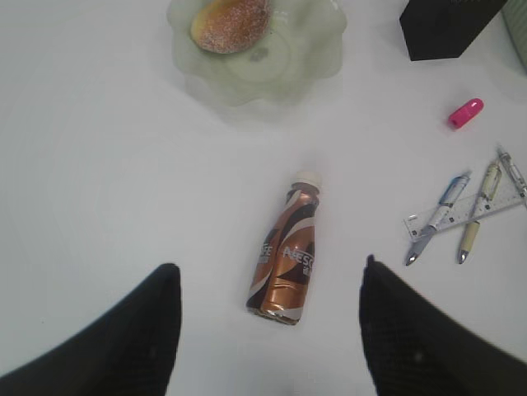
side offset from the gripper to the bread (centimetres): 5 left
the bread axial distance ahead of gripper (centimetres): 42
